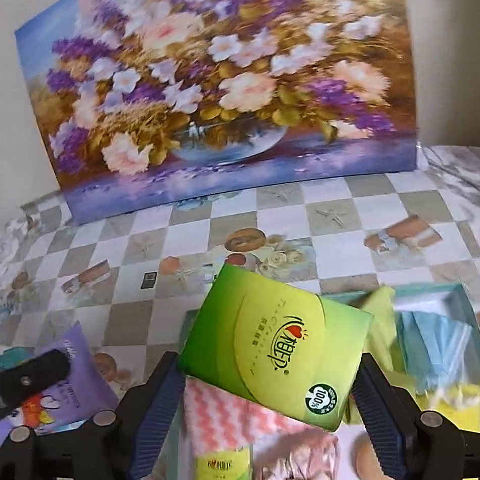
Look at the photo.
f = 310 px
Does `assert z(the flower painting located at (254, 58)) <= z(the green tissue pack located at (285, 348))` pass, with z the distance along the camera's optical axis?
no
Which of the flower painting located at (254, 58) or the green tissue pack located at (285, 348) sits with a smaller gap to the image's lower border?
the green tissue pack
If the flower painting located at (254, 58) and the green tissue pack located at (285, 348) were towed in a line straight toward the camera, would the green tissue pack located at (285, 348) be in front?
yes
